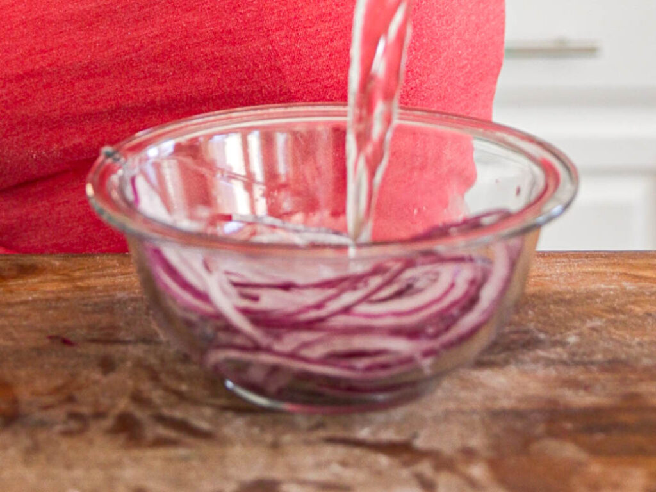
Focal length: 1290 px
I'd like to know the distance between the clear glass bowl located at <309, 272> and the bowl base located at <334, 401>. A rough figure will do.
About 0.06 m.

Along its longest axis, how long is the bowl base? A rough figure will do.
About 0.08 m.

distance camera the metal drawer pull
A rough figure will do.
About 1.34 m.

